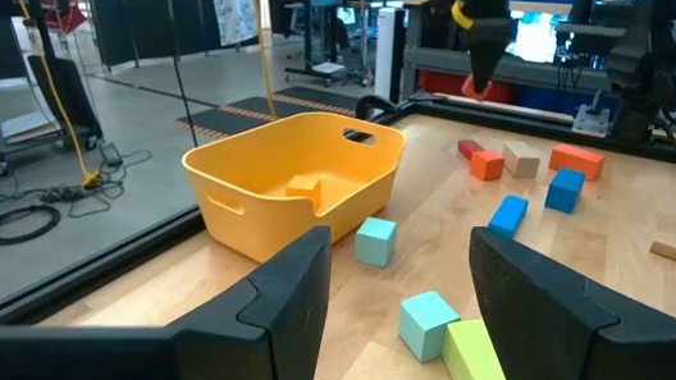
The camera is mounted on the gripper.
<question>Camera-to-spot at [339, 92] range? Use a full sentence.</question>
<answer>The distance between the lens and the spot at [339, 92] is 4.069 meters.</answer>
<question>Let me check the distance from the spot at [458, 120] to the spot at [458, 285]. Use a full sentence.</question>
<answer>Taking depth into account, the spot at [458, 120] and the spot at [458, 285] are 0.470 meters apart.</answer>
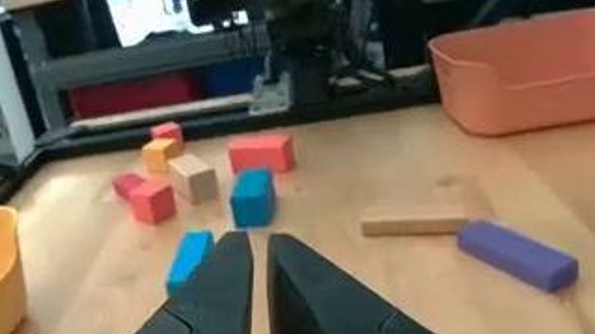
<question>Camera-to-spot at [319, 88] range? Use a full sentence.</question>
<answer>The distance between the lens and the spot at [319, 88] is 0.753 meters.</answer>
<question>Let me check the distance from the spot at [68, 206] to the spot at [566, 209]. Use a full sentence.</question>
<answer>Taking depth into account, the spot at [68, 206] and the spot at [566, 209] are 0.466 meters apart.</answer>
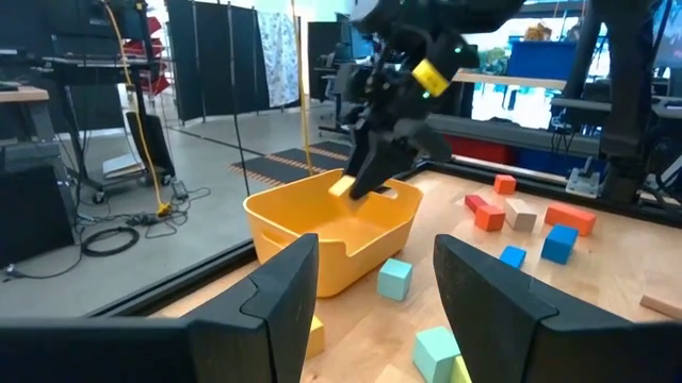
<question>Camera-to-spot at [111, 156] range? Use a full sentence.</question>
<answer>The distance between the lens and the spot at [111, 156] is 3.304 meters.</answer>
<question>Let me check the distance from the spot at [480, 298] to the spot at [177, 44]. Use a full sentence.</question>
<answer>Taking depth into account, the spot at [480, 298] and the spot at [177, 44] are 5.840 meters apart.</answer>
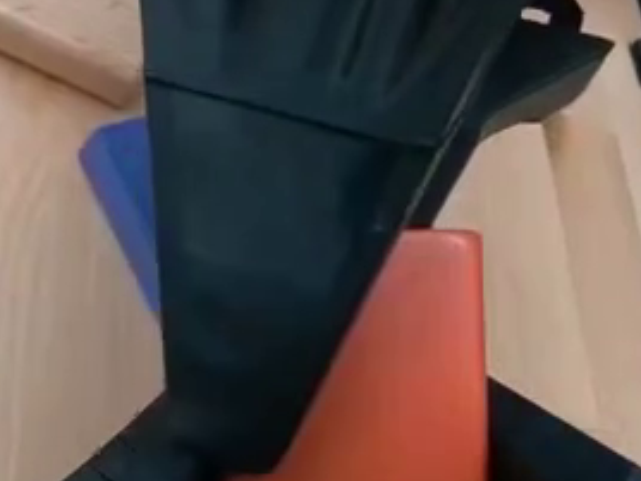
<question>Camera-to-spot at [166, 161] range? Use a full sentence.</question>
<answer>The distance between the lens and the spot at [166, 161] is 0.073 meters.</answer>
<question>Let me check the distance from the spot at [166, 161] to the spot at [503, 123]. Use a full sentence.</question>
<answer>Taking depth into account, the spot at [166, 161] and the spot at [503, 123] are 0.076 meters apart.</answer>
